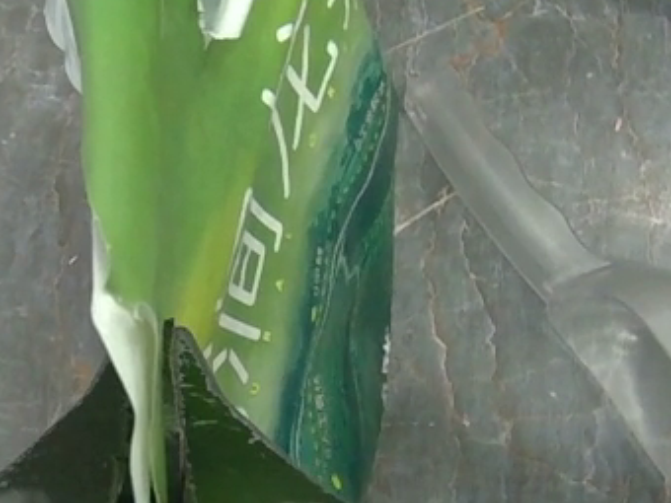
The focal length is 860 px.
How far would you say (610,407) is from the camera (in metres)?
0.38

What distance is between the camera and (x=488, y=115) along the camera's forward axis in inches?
16.10

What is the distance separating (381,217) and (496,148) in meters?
0.10

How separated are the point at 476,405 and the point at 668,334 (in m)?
0.08

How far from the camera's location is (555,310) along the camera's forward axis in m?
0.39

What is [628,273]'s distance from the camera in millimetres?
388

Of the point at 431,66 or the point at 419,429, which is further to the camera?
the point at 431,66

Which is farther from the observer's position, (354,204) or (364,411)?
(364,411)

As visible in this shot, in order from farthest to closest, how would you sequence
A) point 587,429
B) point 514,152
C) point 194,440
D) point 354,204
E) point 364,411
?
point 514,152, point 587,429, point 364,411, point 354,204, point 194,440

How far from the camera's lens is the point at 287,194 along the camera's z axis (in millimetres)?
213

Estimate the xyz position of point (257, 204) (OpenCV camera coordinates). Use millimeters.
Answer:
(-18, -11, 194)

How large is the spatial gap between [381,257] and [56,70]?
0.732 ft

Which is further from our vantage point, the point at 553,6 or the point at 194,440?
the point at 553,6

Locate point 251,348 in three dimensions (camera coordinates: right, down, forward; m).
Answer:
(-0.020, 0.022, 0.199)

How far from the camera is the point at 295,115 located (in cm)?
21.2

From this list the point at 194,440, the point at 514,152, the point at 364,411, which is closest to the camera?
the point at 194,440

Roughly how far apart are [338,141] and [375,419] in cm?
16.6

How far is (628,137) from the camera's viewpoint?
1.308ft

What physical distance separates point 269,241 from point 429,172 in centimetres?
21.3

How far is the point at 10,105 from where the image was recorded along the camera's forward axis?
0.45 m

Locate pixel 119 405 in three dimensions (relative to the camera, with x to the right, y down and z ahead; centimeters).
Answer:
(-2.7, 1.9, 10.3)

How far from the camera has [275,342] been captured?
0.715 ft

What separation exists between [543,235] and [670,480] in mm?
110
